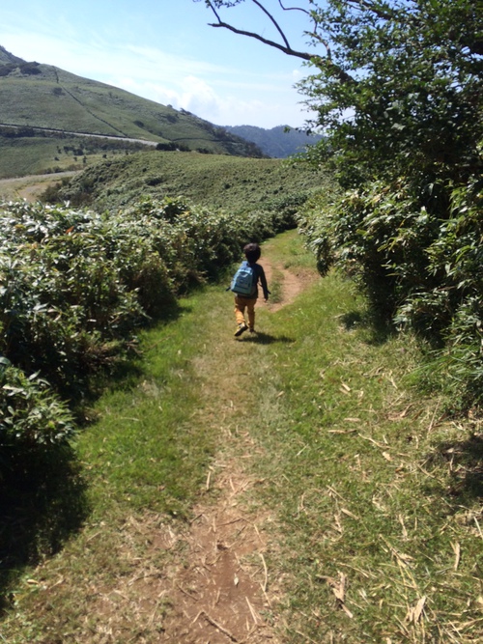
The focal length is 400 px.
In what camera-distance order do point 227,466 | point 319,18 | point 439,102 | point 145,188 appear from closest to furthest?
point 439,102 < point 227,466 < point 319,18 < point 145,188

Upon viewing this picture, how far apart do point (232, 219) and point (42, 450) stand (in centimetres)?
1221

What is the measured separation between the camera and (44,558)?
3.21 metres

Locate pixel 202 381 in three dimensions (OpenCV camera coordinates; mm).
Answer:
(-585, 895, 6039)

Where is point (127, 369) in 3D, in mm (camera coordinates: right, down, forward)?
(-1723, 712, 6082)

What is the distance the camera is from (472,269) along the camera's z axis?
12.8 feet

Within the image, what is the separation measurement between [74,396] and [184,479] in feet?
6.67

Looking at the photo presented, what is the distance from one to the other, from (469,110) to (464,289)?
1.97 meters

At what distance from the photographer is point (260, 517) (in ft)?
12.3

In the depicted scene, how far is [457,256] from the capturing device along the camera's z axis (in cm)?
425

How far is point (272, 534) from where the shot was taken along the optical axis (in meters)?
3.53

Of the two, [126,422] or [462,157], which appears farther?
[126,422]

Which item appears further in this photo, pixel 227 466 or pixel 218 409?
pixel 218 409

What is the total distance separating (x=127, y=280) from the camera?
26.6 feet

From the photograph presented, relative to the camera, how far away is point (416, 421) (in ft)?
14.3

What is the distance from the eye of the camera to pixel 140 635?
2.75 meters

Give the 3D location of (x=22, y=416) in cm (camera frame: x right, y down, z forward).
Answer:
(-205, 89, 379)

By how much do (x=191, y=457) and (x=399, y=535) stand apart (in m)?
2.22

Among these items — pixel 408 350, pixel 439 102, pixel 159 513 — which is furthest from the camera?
pixel 408 350

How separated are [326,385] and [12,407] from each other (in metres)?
3.73

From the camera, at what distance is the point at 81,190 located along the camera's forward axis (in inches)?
2368

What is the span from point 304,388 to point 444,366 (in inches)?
71.5

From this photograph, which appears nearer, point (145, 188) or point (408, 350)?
point (408, 350)
